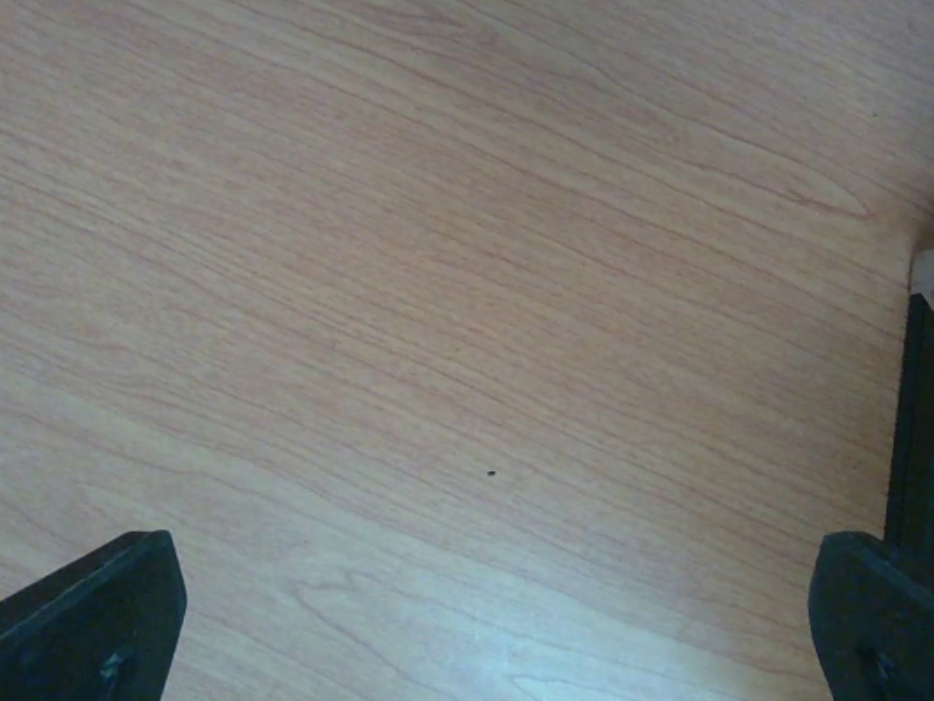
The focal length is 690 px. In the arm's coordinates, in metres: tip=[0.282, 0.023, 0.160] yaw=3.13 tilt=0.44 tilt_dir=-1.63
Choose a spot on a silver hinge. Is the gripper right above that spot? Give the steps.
Silver hinge: at (927, 281)
Where the gripper would land: (486, 427)
Error right in the picture ≈ 0.150 m
Error up in the picture ≈ 0.052 m
Picture right, in the arm's axes = (cos(yaw), sin(yaw)) = (cos(3.13), sin(3.13)) = (-1.000, 0.012)
Picture up, in the arm's axes = (-sin(yaw), cos(yaw)) = (-0.012, -1.000)
Move = error right * picture right + error up * picture up = 0.150 * (-1.000, 0.012) + 0.052 * (-0.012, -1.000) = (-0.151, -0.050) m
Goal = tip + move = (0.282, 0.023) + (-0.151, -0.050) = (0.131, -0.027) m
Distance to move = sqrt((-0.151)^2 + (-0.050)^2) = 0.159 m
Lined up (within 0.02 m)? 0.159 >= 0.02, so no
